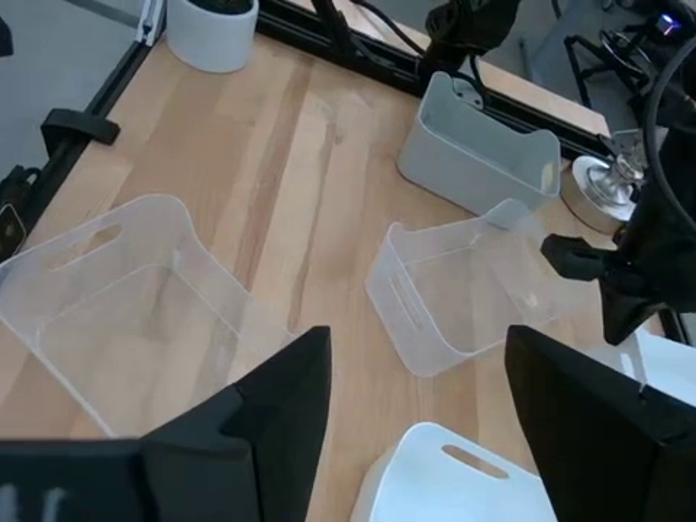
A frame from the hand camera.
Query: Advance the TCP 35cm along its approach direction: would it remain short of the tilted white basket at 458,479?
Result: No
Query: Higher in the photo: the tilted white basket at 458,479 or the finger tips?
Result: In the photo, the finger tips appear higher than the tilted white basket at 458,479.
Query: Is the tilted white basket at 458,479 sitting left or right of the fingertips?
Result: Right, I think.
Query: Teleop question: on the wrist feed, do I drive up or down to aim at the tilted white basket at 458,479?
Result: Camera frame says down.
